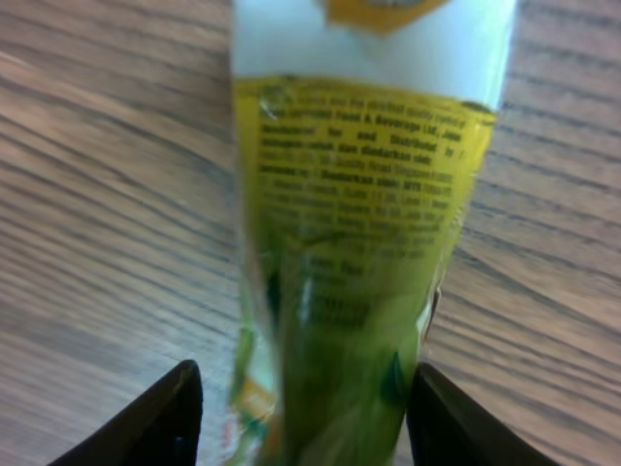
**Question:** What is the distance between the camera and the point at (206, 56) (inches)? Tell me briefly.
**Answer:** Maybe 4.4in.

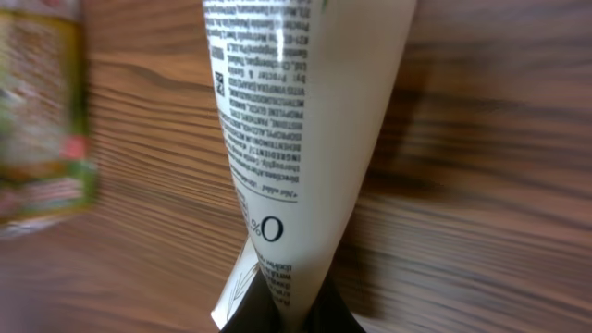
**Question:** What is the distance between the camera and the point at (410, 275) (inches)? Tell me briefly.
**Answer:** Maybe 4.7in.

